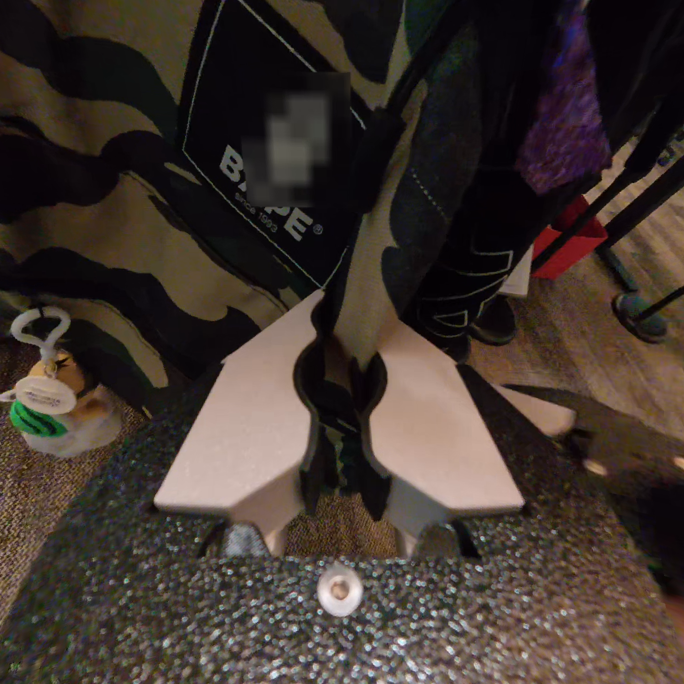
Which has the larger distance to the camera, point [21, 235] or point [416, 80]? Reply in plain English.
Point [21, 235] is the more distant one.
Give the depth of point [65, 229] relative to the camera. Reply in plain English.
About 18.9cm from the camera.
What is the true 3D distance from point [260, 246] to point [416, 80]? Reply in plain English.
The distance is about 10.9cm.
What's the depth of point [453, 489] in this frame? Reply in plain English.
It's 6.8cm away.
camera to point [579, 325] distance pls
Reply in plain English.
Estimated at 141.9cm.
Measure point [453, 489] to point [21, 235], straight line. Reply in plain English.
Just about 22.5cm.
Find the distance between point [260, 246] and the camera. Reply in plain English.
Roughly 16.8cm.
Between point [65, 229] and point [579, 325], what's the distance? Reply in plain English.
Estimated: 161.6cm.
